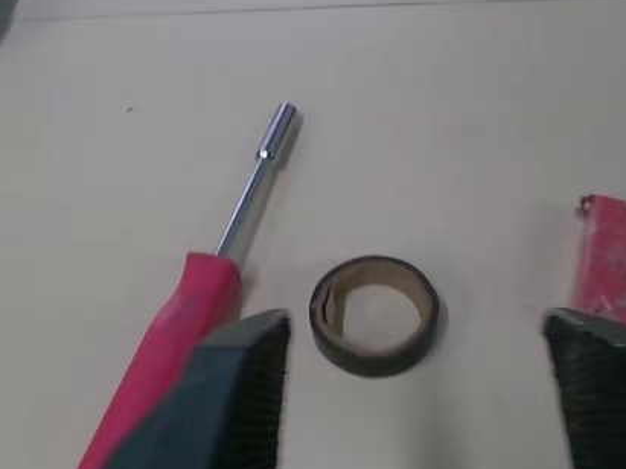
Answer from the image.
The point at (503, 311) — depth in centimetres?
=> 20.0 centimeters.
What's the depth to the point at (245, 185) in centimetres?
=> 23.8 centimeters.
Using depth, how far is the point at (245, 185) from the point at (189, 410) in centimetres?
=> 17.5 centimeters.
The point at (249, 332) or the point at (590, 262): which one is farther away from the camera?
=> The point at (590, 262).
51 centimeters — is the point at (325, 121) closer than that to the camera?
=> Yes.
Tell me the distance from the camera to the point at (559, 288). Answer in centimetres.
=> 20.3 centimeters.
